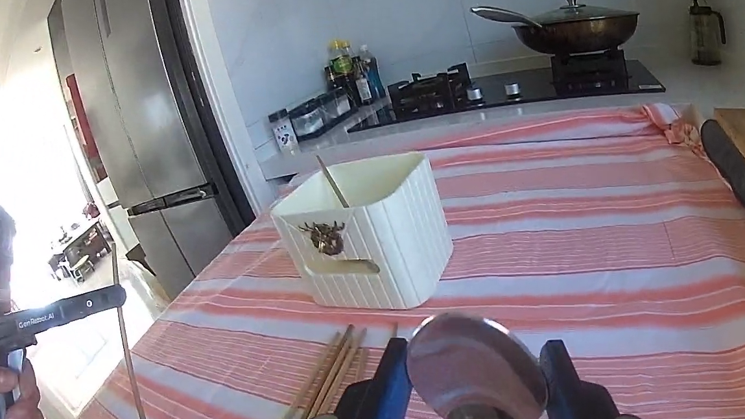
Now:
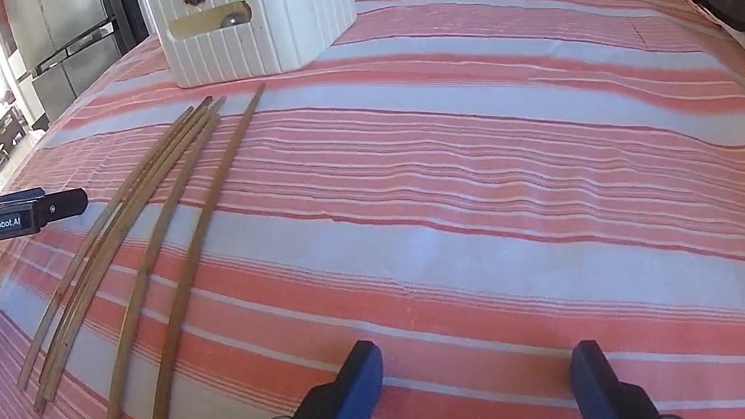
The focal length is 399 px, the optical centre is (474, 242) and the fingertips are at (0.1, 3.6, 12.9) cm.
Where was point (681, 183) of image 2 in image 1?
[682, 395]
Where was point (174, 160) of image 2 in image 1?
[340, 381]
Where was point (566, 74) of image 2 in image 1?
[613, 310]
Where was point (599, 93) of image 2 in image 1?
[635, 328]
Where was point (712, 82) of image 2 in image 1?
[721, 290]
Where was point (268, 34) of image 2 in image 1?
[393, 282]
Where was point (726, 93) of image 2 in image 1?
[730, 299]
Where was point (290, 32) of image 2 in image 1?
[409, 279]
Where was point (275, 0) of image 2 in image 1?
[396, 258]
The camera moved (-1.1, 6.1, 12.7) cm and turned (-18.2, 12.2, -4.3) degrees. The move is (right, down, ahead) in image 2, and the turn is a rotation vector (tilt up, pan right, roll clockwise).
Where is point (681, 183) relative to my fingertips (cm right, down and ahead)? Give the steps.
Same point in image 1: (682, 395)
Lens distortion: too large to triangulate
Depth by eye ~ 17.1 cm
Right of the camera ~ 9.9 cm
Down from the camera ~ -2.8 cm
Offset = (right, down, depth) - fingertips = (9.9, -2.8, 17.1) - (0.1, 3.6, 12.9) = (9.8, -6.4, 4.2) cm
Between the fingers? no
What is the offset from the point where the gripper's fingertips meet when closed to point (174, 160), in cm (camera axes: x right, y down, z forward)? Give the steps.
Same point in image 1: (340, 381)
Lens distortion: too large to triangulate
Depth by eye ~ 19.4 cm
Right of the camera ~ -18.8 cm
Down from the camera ~ -5.1 cm
Offset = (right, down, depth) - fingertips = (-18.8, -5.1, 19.4) - (0.1, 3.6, 12.9) = (-18.9, -8.7, 6.5) cm
Between the fingers? no
